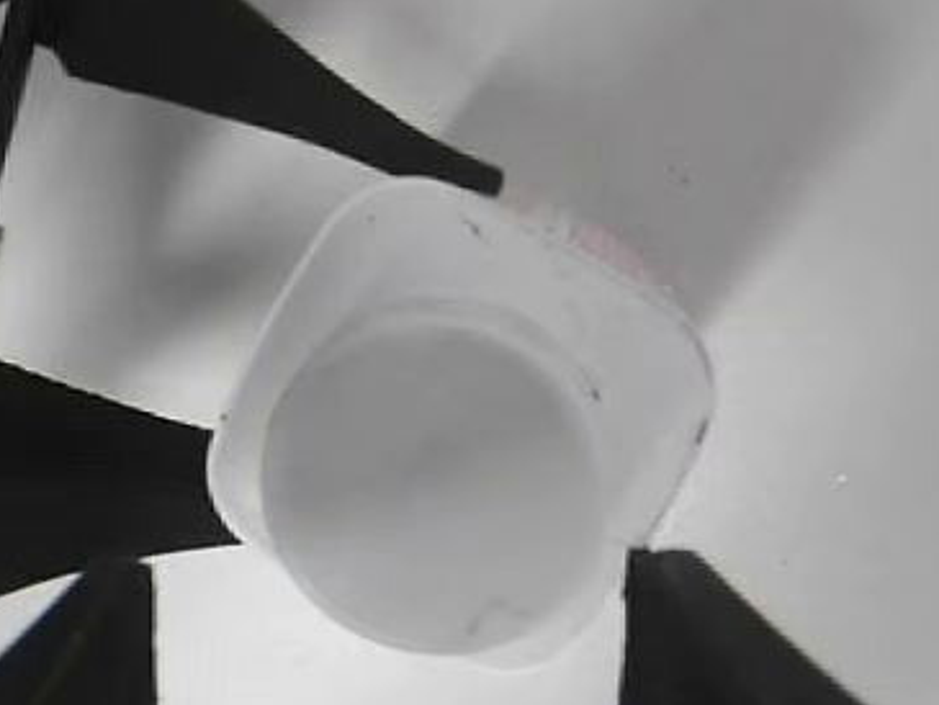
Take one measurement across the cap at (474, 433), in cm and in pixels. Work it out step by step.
Physical size ≈ 5.8 cm
Edge pixels: (267, 326), (658, 528)
Apparent size = √((658 − 267)² + (528 − 326)²) = 440 px
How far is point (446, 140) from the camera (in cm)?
25.9
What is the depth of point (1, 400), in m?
0.19
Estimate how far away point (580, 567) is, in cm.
13.8
